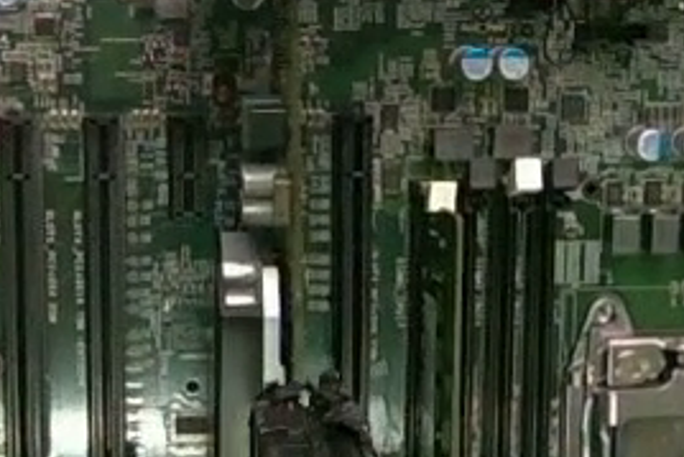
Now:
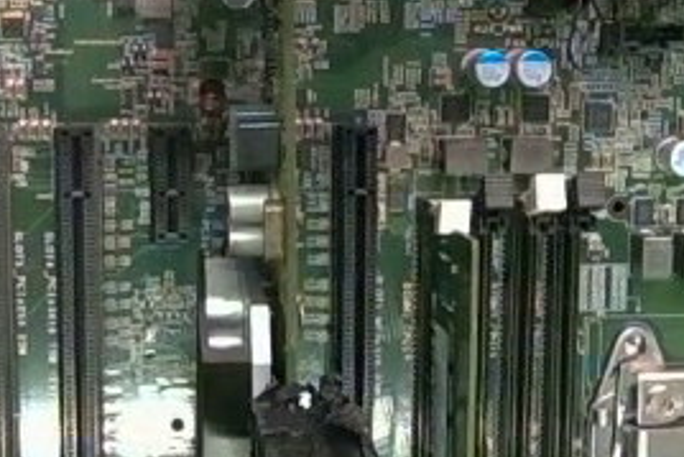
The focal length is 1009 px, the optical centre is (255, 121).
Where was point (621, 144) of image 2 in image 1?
[593, 132]
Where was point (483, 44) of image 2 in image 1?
[469, 42]
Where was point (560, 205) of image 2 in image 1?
[537, 186]
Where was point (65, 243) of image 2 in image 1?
[92, 220]
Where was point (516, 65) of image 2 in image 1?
[499, 60]
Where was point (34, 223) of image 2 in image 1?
[64, 203]
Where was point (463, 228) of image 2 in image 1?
[450, 207]
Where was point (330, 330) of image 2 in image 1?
[331, 301]
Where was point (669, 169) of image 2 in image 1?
[637, 155]
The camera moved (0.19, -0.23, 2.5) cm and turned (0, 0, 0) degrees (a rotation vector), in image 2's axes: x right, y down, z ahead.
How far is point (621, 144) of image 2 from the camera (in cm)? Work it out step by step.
Same point in image 1: (593, 132)
Lens distortion: small
Corrected for the turn = (593, 132) rotated by (0, 0, 0) degrees = (593, 132)
Parallax in x = 593 - 621 = -28 px
Pixels from centre = 593 - 255 = 338 px
Depth = (focal length × move right - pixels from centre × move ahead) / parallax = (1009 × 0.19 - 338 × 2.5) / (-28) = (191.71 - 845) / (-28) = -653.29 / (-28) = 23.3 cm
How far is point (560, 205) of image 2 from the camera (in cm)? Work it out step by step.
Same point in image 1: (537, 186)
Lens distortion: small
Corrected for the turn = (537, 186) rotated by (0, 0, 0) degrees = (537, 186)
Parallax in x = 537 - 560 = -23 px
Pixels from centre = 537 - 255 = 282 px
Depth = (focal length × move right - pixels from centre × move ahead) / parallax = (1009 × 0.19 - 282 × 2.5) / (-23) = (191.71 - 705) / (-23) = -513.29 / (-23) = 22.3 cm
